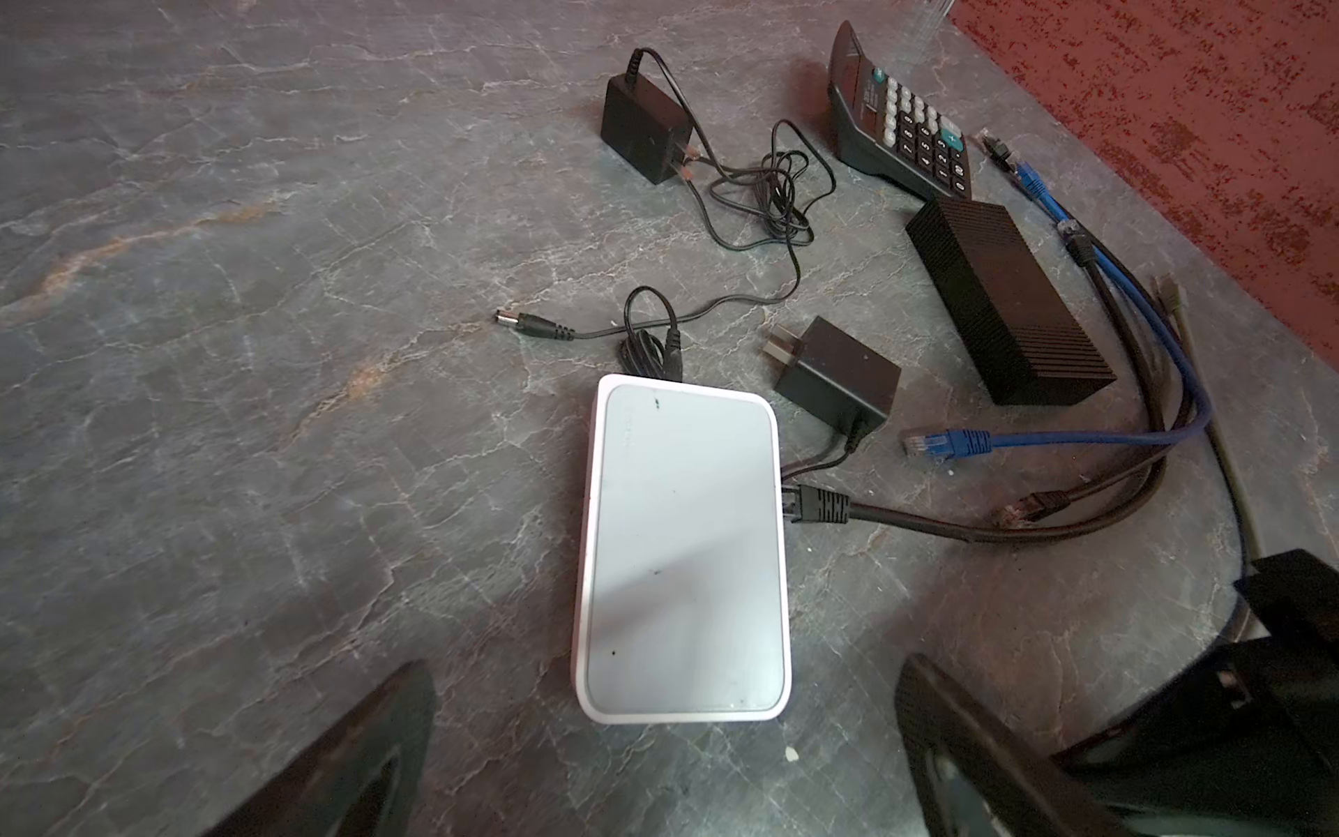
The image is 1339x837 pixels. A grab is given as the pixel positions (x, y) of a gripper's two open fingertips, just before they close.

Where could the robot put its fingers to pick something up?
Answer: [[760, 329], [881, 453]]

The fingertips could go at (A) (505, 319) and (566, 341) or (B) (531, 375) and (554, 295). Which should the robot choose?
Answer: B

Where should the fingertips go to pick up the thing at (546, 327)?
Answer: [[527, 356], [544, 305]]

